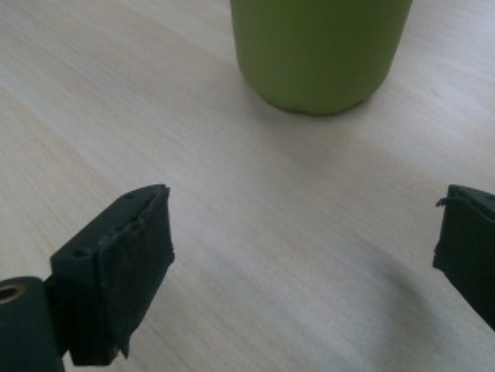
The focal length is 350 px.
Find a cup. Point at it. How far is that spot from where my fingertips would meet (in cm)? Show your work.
Where the fingertips would meet: at (300, 198), depth ≈ 11.2 cm
Cup: at (317, 31), depth ≈ 11.8 cm
Forward = object depth - fingertip depth = 11.8 - 11.2 = 0.6 cm
Right of the fingertips ≈ 0.6 cm
Down from the fingertips ≈ -5.6 cm
Total distance = √(forward² + right² + down²) = √(0.6² + 0.6² + (-5.6)²) = 5.7 cm
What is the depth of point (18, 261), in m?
0.117
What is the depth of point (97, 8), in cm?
20.3
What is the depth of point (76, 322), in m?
0.063
